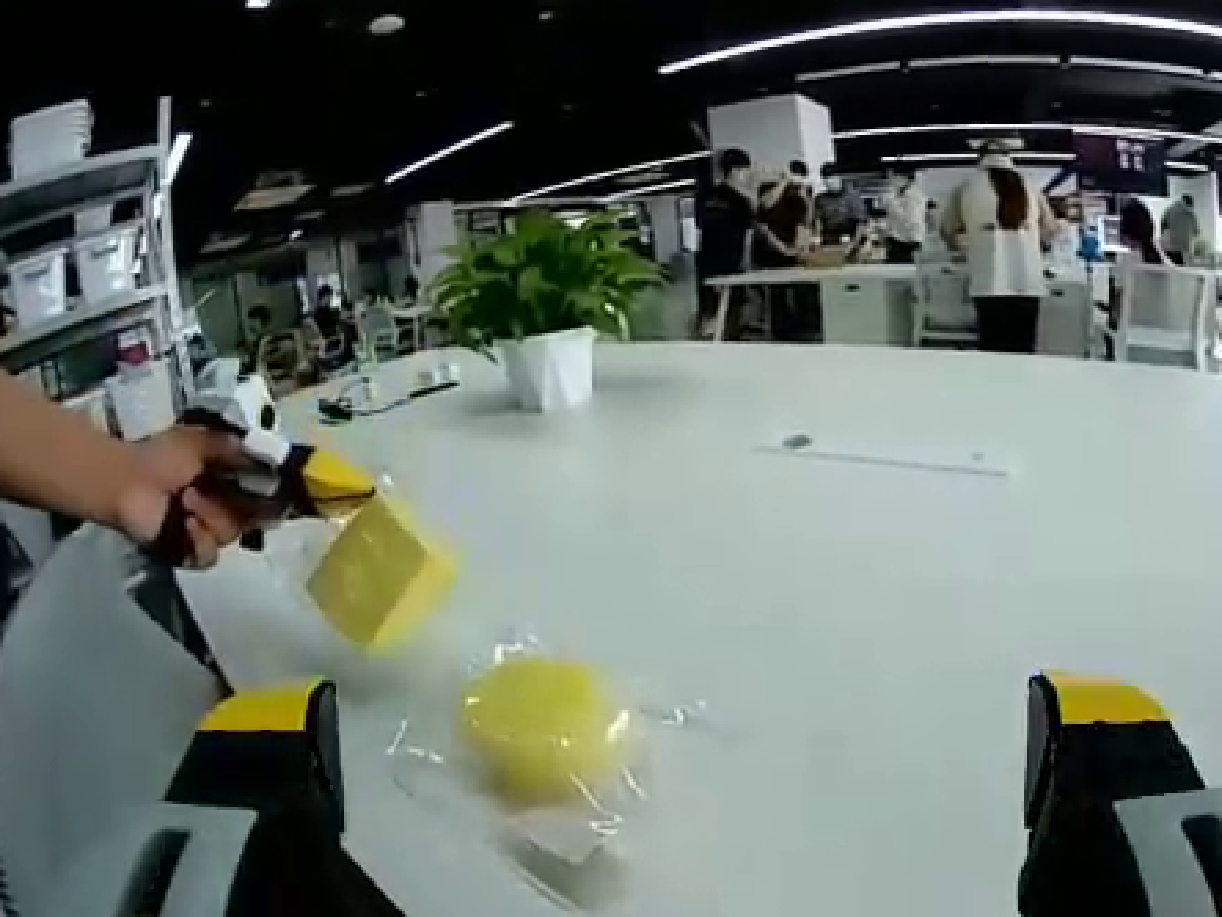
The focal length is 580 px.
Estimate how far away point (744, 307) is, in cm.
403.8
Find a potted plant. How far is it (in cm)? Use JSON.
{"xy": [529, 293], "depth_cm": 79.7}
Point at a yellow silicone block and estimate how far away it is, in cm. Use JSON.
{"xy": [383, 574], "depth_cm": 30.3}
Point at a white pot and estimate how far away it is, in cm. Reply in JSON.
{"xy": [549, 367], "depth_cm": 89.9}
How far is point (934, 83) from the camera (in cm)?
480.1
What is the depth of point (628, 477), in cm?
63.2
